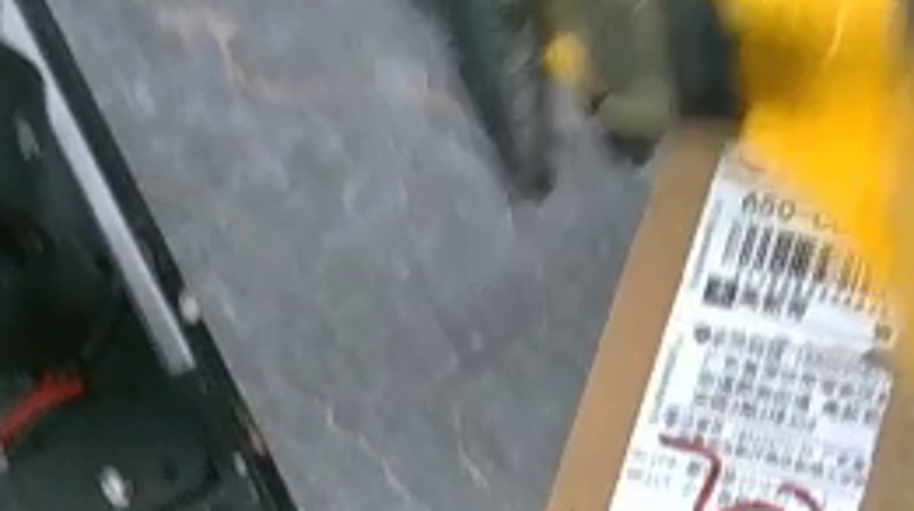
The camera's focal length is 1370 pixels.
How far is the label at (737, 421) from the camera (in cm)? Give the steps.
True size ≈ 5.1 cm
Edges: (645, 394), (870, 461)
Size in the image = sqrt((870 - 645)^2 + (461 - 394)^2) = 235 px
Distance from the camera = focal length * true size / size in the image = 1370 * 5.1 / 235 = 29.7 cm
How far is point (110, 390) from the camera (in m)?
0.528
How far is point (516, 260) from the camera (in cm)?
53.0
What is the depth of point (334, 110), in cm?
56.6
